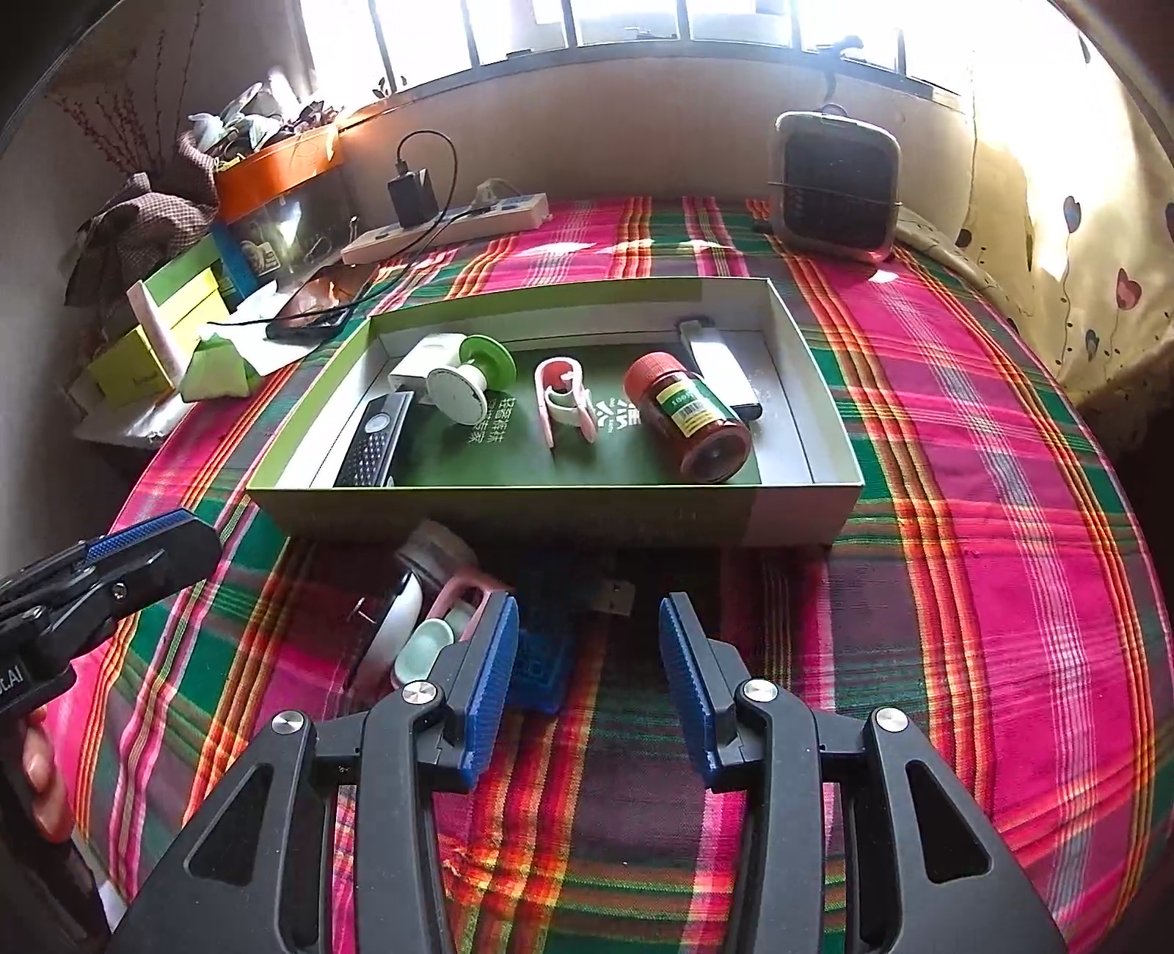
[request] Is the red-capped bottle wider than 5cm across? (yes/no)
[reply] no
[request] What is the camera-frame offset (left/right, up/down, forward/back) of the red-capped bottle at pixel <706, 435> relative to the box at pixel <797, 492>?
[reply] left 2.3cm, up 1.9cm, forward 2.3cm
